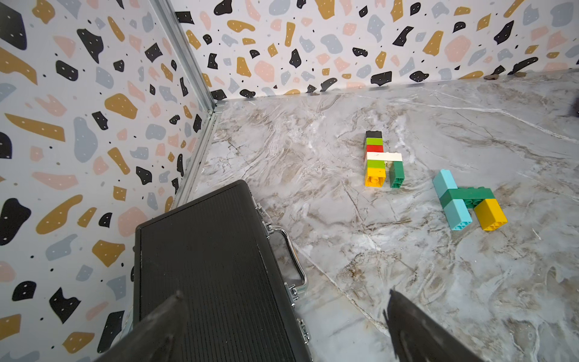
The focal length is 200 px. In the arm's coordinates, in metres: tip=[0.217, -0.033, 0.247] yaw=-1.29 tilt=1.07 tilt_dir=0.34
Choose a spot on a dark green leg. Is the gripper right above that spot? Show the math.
Dark green leg: at (397, 174)
Going straight down, the gripper lands at: (302, 325)
Gap right in the picture ≈ 0.183 m
Gap up in the picture ≈ 0.216 m
Picture right, in the arm's axes = (cos(yaw), sin(yaw)) = (cos(-1.29), sin(-1.29)) = (0.277, -0.961)
Picture up, in the arm's axes = (-sin(yaw), cos(yaw)) = (0.961, 0.277)
Move = gap right * picture right + gap up * picture up = 0.183 * (0.277, -0.961) + 0.216 * (0.961, 0.277) = (0.258, -0.116) m
Target = tip + move = (0.217, -0.033) + (0.258, -0.116) = (0.475, -0.149) m
Length of the move = sqrt(0.258^2 + (-0.116)^2) = 0.283 m
Lined up (within 0.02 m)? 0.283 >= 0.02, so no
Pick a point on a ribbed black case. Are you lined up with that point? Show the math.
Ribbed black case: at (213, 266)
Going straight down, the gripper lands at: (302, 325)
Gap right in the picture ≈ -0.123 m
Gap up in the picture ≈ 0.066 m
Picture right, in the arm's axes = (cos(yaw), sin(yaw)) = (cos(-1.29), sin(-1.29)) = (0.277, -0.961)
Picture up, in the arm's axes = (-sin(yaw), cos(yaw)) = (0.961, 0.277)
Move = gap right * picture right + gap up * picture up = -0.123 * (0.277, -0.961) + 0.066 * (0.961, 0.277) = (0.029, 0.136) m
Target = tip + move = (0.217, -0.033) + (0.029, 0.136) = (0.246, 0.103) m
Length of the move = sqrt(0.029^2 + 0.136^2) = 0.139 m
Lined up (within 0.02 m)? 0.139 >= 0.02, so no
